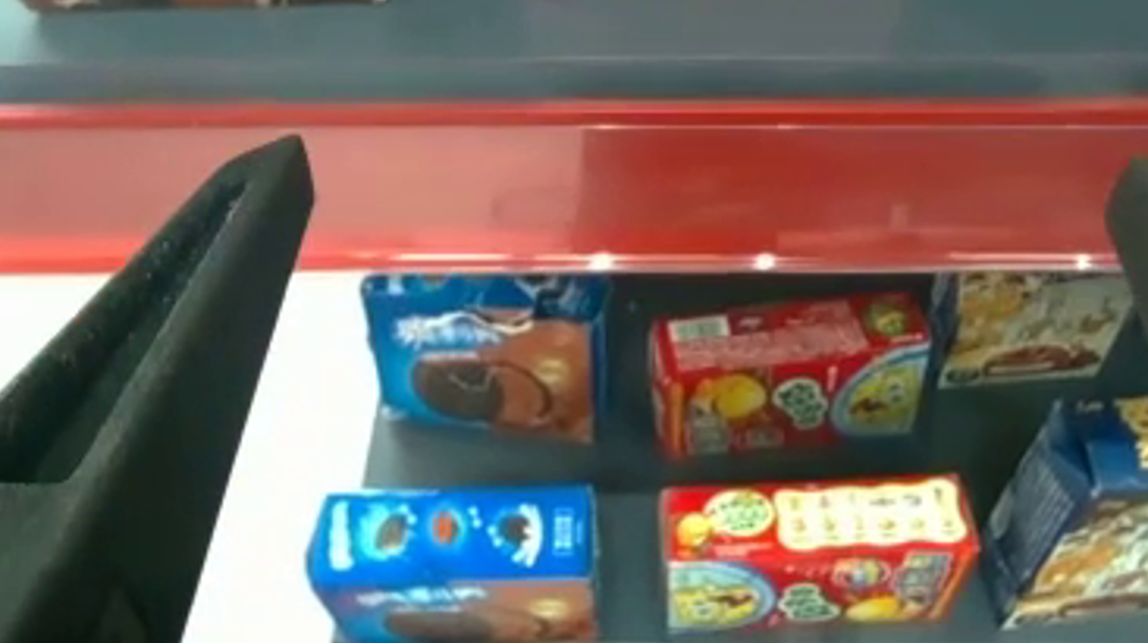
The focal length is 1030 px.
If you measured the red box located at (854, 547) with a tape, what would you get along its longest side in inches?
I make the red box located at (854, 547) about 6.1 in.

